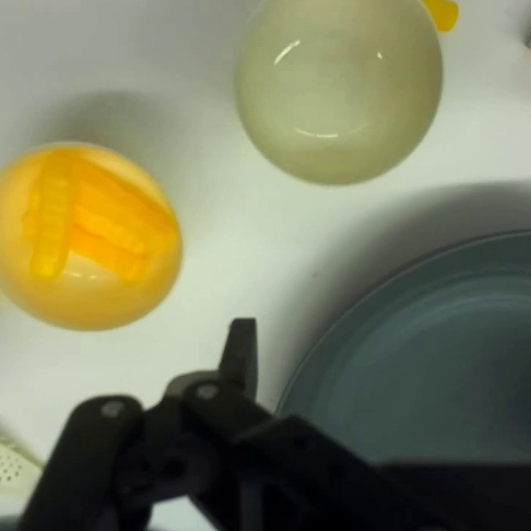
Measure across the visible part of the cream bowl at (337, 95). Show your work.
Real size ≈ 8.8 cm
Edge pixels: (234, 92), (441, 92)
Size in the image = 441 - 234 = 207 px
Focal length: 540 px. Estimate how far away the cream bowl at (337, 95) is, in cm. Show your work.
Depth = focal length · real size / size in the image = 540 · 8.8 / 207 = 23.0 cm
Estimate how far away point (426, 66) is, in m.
0.234
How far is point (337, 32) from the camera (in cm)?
23.4
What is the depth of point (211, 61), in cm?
23.2
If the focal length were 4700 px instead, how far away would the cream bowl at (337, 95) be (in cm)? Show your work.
Depth = focal length · real size / size in the image = 4700 · 8.8 / 207 = 199.8 cm
